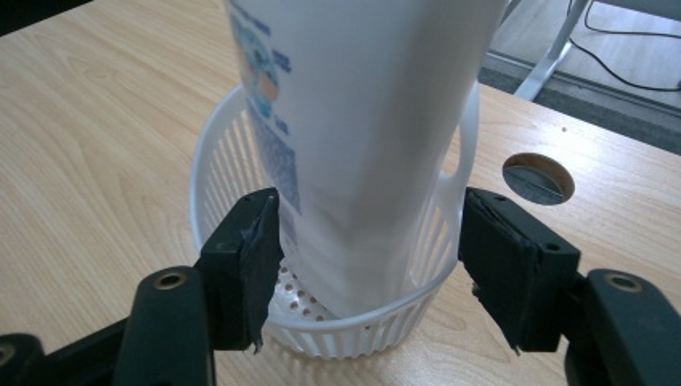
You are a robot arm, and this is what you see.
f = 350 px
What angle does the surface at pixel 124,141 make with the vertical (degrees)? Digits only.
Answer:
90
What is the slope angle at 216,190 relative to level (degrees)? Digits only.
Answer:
85
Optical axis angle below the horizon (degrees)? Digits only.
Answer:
52
